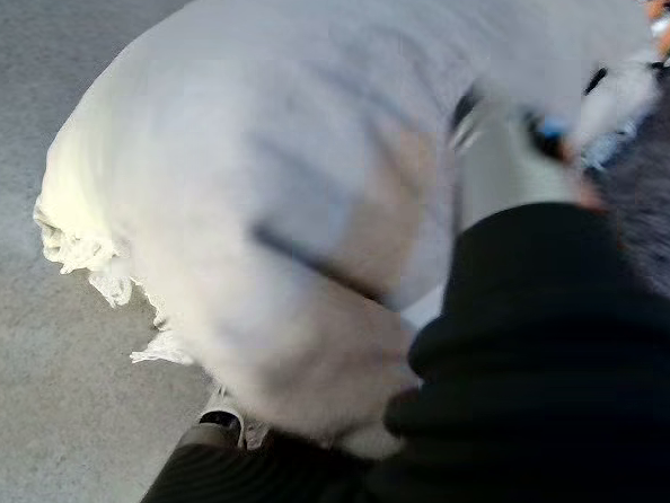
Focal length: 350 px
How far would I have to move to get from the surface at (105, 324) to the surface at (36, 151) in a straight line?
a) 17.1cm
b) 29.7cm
a
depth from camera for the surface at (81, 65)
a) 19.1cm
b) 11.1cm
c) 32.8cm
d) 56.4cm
c
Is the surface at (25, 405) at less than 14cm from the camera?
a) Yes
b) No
b
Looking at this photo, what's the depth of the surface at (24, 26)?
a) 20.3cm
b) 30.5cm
b
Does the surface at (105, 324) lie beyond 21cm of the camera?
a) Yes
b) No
a
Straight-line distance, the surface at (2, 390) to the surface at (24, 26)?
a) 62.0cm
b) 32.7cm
b
